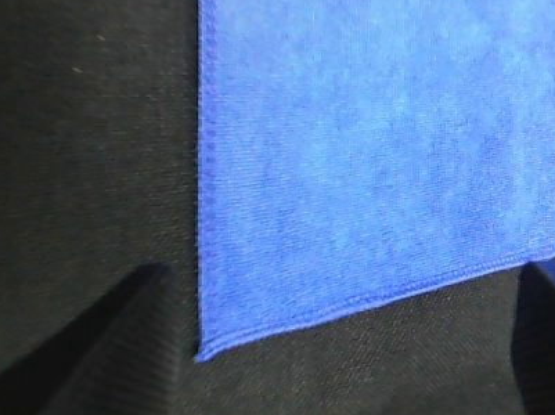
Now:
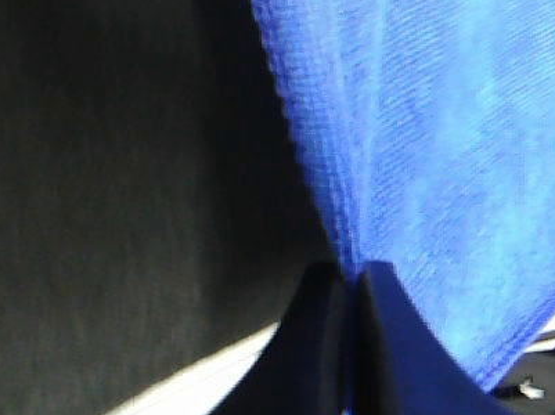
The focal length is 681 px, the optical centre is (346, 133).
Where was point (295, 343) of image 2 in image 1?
on the gripper
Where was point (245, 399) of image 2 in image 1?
on the gripper
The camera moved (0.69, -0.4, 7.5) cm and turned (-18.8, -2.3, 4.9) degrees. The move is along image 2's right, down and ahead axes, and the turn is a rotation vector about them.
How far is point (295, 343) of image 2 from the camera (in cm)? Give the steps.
Same point in image 1: it moves with the camera, so can't triangulate
Estimated depth ≈ 8.8 cm
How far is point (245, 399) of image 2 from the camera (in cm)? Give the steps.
Same point in image 1: it moves with the camera, so can't triangulate
Estimated depth ≈ 7.6 cm
